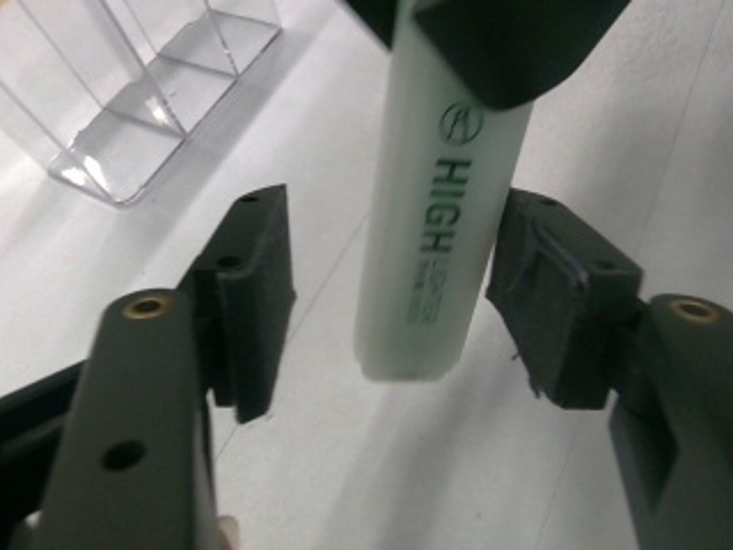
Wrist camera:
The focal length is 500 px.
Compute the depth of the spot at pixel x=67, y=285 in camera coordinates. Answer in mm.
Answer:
196 millimeters.
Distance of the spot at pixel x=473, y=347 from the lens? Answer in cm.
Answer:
16.0 centimeters.
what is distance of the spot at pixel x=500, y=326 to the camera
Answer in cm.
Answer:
16.1 centimeters.
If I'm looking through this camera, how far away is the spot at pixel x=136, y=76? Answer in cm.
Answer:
19.4 centimeters.
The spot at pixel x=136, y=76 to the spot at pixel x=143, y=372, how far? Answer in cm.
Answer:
16.9 centimeters.
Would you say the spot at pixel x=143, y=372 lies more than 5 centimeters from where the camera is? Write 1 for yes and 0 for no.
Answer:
1
